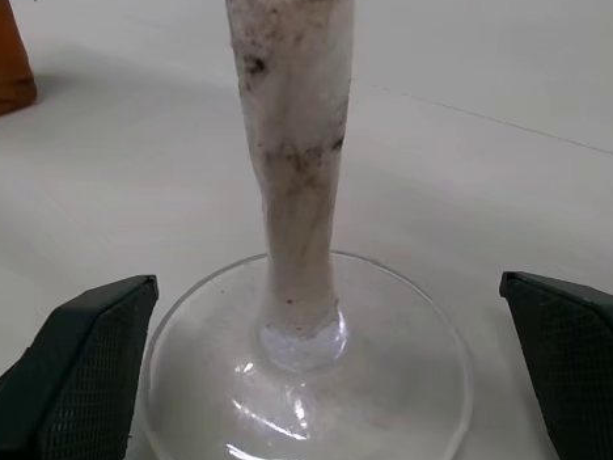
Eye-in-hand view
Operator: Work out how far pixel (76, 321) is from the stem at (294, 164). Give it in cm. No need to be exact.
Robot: 4
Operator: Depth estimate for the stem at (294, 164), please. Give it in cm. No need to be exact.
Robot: 8
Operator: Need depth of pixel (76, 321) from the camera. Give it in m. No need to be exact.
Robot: 0.07
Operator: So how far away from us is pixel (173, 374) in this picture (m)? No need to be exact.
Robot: 0.12
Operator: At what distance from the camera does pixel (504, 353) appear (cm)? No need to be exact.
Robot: 12
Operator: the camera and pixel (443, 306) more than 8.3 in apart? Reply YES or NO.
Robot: NO
